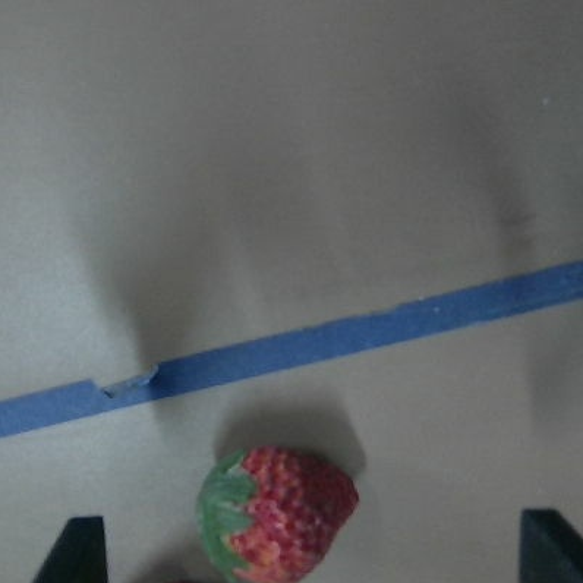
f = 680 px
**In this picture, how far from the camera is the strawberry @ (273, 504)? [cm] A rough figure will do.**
15

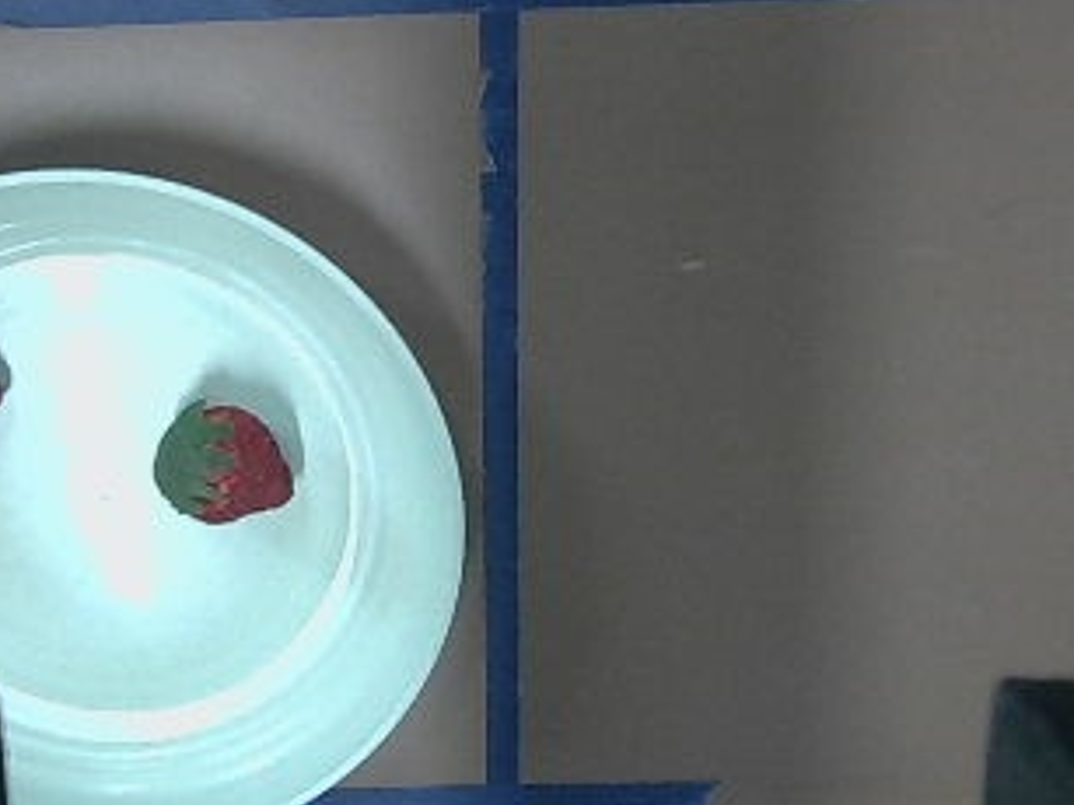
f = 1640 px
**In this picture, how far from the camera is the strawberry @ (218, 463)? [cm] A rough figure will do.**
41

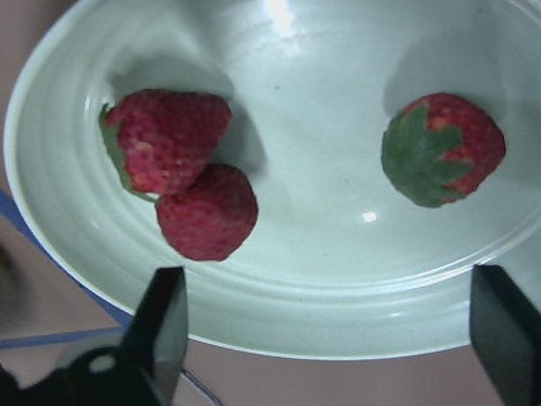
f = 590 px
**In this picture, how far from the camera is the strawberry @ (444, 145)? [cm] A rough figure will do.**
15

